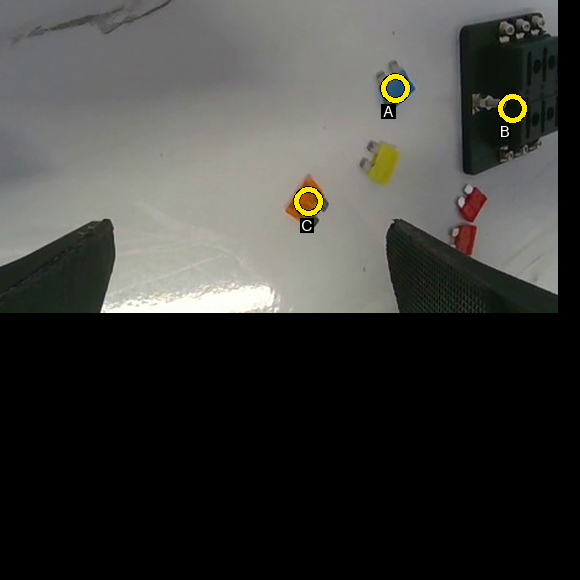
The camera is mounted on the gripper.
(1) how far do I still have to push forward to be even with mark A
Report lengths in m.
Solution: 0.104m
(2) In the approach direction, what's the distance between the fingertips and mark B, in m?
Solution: 0.116m
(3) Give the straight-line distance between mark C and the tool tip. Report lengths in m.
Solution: 0.086m
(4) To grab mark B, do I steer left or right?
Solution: right
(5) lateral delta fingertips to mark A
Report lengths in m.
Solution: right: 0.079m
